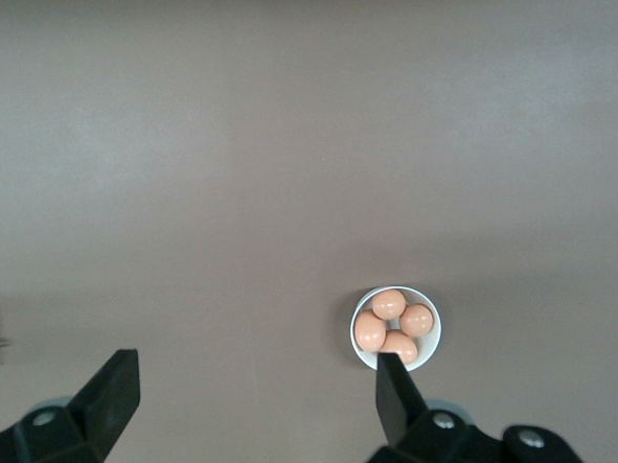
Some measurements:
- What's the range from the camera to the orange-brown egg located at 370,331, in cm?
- 52.2 cm
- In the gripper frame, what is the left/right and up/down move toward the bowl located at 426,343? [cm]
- right 19.8 cm and down 15.5 cm
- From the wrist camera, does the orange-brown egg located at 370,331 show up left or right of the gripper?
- right
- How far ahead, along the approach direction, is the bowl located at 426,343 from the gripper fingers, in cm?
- 35.4 cm
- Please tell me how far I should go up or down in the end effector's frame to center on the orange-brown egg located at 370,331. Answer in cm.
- down 13.3 cm
